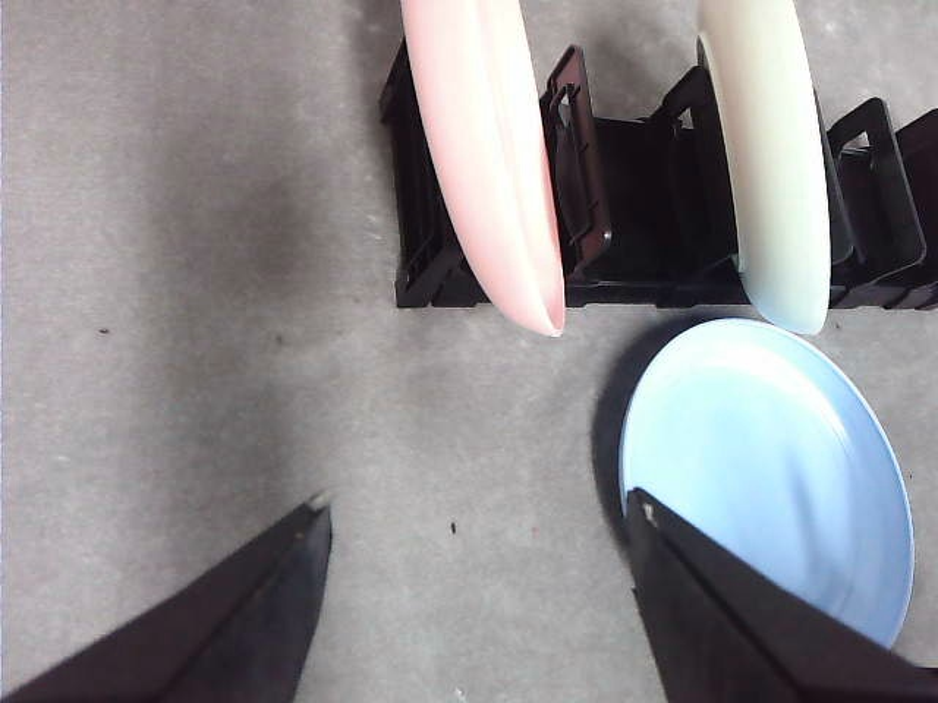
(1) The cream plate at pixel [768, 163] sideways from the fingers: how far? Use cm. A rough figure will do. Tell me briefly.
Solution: 12 cm right, roughly.
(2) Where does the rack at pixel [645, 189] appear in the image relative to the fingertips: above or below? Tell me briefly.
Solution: In the image, the rack at pixel [645, 189] is above the fingertips.
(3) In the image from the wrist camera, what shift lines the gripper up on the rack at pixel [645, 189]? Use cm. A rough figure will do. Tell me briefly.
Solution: Move the gripper 10 cm right and 2 cm up.
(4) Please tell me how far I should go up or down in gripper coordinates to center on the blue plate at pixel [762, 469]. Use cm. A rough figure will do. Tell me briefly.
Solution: Go 13 cm down.
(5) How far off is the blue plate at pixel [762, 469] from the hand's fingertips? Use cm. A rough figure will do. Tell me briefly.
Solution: Something like 32 cm.
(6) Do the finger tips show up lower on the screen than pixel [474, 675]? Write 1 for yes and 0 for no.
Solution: 0.
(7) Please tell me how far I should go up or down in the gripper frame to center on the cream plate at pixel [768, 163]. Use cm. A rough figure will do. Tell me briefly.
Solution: Go 5 cm up.
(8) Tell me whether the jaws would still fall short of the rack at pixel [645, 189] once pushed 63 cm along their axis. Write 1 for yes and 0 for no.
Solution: 0
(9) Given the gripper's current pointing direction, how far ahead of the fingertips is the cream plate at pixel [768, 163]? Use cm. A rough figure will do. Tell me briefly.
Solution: Still 18 cm.
